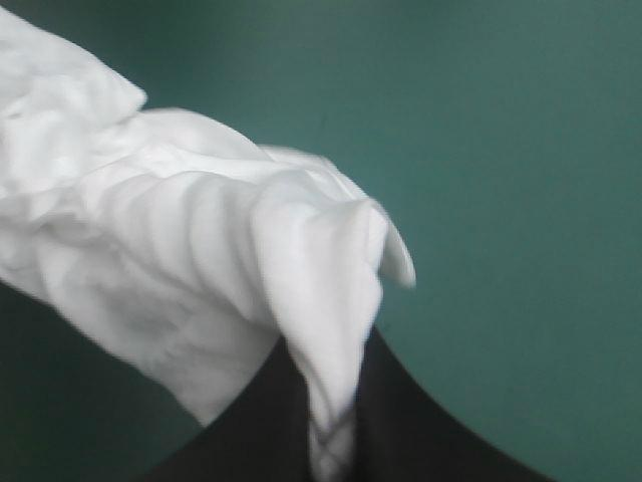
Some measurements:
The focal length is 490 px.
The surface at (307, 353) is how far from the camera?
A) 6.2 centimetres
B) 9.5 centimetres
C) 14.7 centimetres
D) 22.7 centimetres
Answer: B
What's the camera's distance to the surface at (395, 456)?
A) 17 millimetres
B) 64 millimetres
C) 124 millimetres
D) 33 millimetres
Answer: B
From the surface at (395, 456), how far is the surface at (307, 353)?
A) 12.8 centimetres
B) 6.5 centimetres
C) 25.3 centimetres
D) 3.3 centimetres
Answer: D
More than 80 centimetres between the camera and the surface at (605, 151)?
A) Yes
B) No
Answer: B
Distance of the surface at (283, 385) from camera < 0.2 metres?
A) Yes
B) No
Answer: A
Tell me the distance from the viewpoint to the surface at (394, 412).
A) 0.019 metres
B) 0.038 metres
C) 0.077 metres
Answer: C
